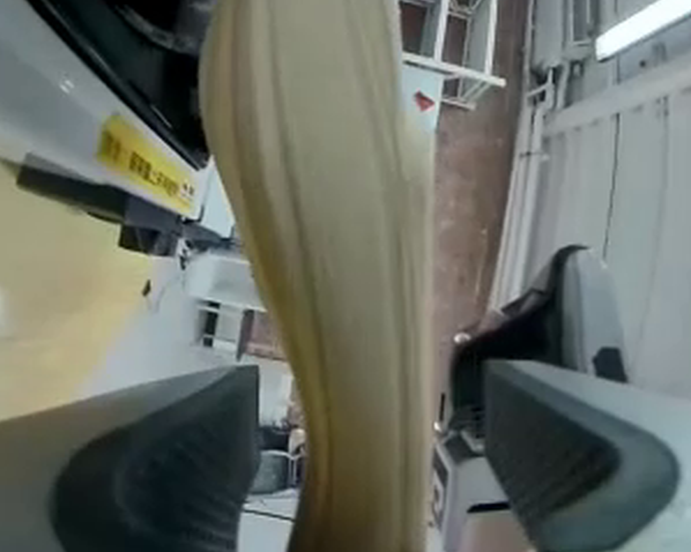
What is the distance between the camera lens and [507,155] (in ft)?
9.41

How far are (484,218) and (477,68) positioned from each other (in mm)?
1320

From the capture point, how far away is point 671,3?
103.7 centimetres

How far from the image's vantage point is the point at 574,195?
2512 mm

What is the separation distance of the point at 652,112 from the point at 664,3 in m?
0.76

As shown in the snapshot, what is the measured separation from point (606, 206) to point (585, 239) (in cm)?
31.2

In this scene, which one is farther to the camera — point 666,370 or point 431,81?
point 431,81

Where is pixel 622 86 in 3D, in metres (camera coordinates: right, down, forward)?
(1.914, -1.199, 1.708)

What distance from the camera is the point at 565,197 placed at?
2633 mm

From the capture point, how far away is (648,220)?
1763 millimetres

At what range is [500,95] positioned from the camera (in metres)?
2.76

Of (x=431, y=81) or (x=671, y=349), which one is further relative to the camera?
(x=431, y=81)

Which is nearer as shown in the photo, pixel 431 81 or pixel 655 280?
pixel 655 280

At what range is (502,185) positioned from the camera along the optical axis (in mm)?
2910

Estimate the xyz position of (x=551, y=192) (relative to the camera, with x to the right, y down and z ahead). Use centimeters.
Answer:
(191.1, -70.3, 283.9)

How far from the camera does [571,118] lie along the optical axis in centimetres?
233.3

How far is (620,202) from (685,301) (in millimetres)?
870

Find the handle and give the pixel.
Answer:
(329, 361)
